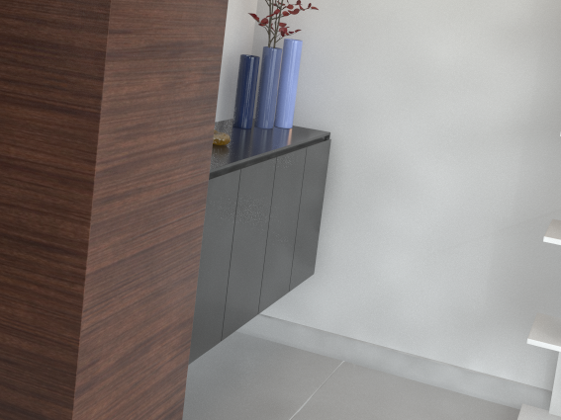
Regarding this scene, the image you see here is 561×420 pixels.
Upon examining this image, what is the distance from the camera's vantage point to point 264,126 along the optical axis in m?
3.34

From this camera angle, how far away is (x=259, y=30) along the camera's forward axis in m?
3.51

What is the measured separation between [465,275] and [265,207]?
0.91m

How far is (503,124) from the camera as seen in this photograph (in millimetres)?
3210

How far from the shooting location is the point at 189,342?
2.51m

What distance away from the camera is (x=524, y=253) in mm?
3273

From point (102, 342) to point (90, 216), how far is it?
33 centimetres

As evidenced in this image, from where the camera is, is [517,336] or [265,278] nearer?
[265,278]

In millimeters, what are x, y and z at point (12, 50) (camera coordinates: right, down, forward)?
(-590, -350, 1905)

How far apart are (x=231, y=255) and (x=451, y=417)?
110 centimetres

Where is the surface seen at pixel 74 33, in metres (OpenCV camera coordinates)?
(-0.44, -0.38, 1.84)

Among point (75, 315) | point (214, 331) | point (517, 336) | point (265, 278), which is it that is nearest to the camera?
point (75, 315)

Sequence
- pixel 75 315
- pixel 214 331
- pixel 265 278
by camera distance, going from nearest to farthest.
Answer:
1. pixel 75 315
2. pixel 214 331
3. pixel 265 278

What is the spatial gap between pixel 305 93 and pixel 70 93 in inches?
67.9

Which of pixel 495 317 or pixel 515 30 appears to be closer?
pixel 515 30

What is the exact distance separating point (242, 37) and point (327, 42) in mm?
336

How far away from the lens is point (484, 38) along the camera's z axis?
3.17m

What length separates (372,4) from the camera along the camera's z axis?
10.9 feet

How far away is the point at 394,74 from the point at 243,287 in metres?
1.04

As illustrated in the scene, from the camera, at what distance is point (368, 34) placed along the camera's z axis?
3.34 meters

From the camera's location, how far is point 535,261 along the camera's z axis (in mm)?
3263

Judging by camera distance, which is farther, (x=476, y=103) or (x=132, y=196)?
(x=476, y=103)

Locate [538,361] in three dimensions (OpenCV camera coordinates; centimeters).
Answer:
(96, 56, 333)
